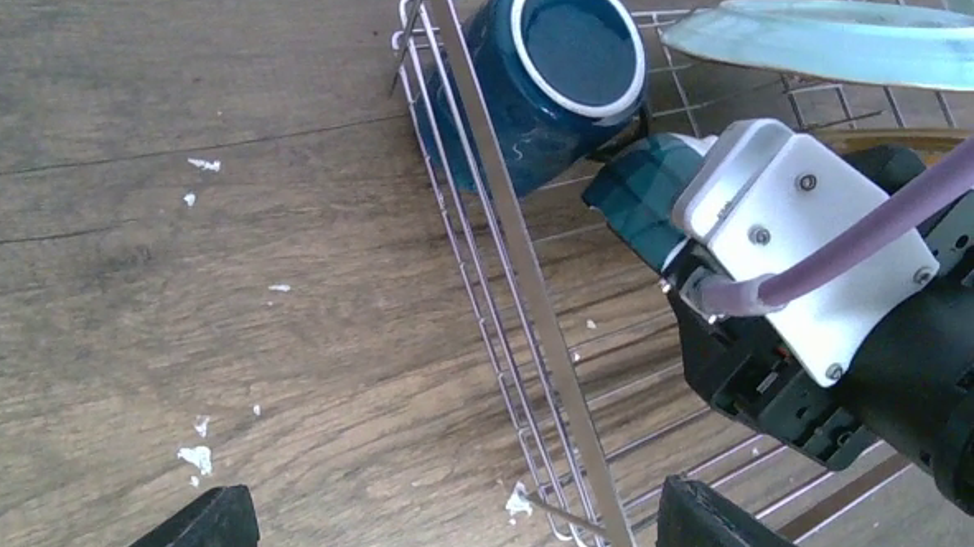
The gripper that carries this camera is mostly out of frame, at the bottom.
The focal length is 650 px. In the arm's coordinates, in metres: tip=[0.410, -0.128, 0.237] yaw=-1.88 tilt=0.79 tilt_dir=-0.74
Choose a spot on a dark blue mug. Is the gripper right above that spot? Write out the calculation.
Dark blue mug: pixel (554, 43)
Going straight down, the gripper lands at: (263, 484)
Error right in the image ≈ 0.093 m
Error up in the image ≈ 0.181 m
Image right, in the arm's axes = (cos(yaw), sin(yaw)) = (cos(-1.88), sin(-1.88)) = (-0.304, -0.953)
Image up, in the arm's axes = (-sin(yaw), cos(yaw)) = (0.953, -0.304)
Move = error right × image right + error up × image up = 0.093 × (-0.304, -0.953) + 0.181 × (0.953, -0.304) = (0.144, -0.144) m
Target = tip + move = (0.410, -0.128) + (0.144, -0.144) = (0.554, -0.272) m
Length of the move = √(0.144² + (-0.144)²) = 0.204 m
Lined up (within 0.02 m)? 0.204 ≥ 0.02, so no
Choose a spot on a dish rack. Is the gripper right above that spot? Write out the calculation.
Dish rack: pixel (572, 315)
Going straight down, the gripper lands at: (263, 484)
Error right in the image ≈ 0.172 m
Error up in the image ≈ 0.094 m
Image right, in the arm's axes = (cos(yaw), sin(yaw)) = (cos(-1.88), sin(-1.88)) = (-0.304, -0.953)
Image up, in the arm's axes = (-sin(yaw), cos(yaw)) = (0.953, -0.304)
Move = error right × image right + error up × image up = 0.172 × (-0.304, -0.953) + 0.094 × (0.953, -0.304) = (0.037, -0.192) m
Target = tip + move = (0.410, -0.128) + (0.037, -0.192) = (0.447, -0.320) m
Length of the move = √(0.037² + (-0.192)²) = 0.196 m
Lined up (within 0.02 m)? 0.196 ≥ 0.02, so no
